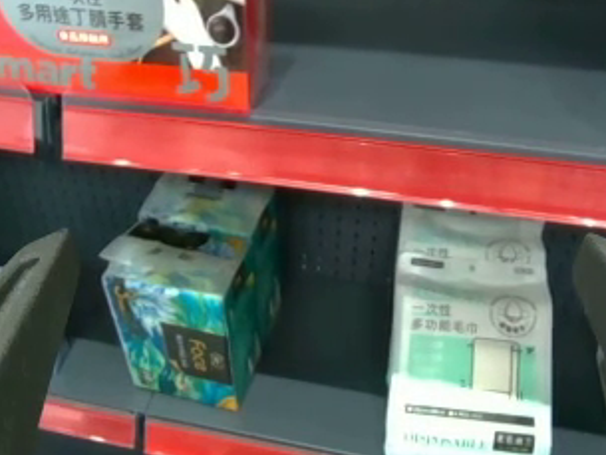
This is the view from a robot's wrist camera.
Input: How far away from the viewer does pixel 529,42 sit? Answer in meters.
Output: It's roughly 0.565 meters from the lens.
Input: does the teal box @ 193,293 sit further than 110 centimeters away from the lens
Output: no
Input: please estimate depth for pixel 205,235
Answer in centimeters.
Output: Its depth is about 65.7 centimeters.
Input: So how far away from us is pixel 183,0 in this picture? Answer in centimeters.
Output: Somewhere near 42.3 centimeters.
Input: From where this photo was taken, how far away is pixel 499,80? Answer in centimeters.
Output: Estimated at 51.1 centimeters.
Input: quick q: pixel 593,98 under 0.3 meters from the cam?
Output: no
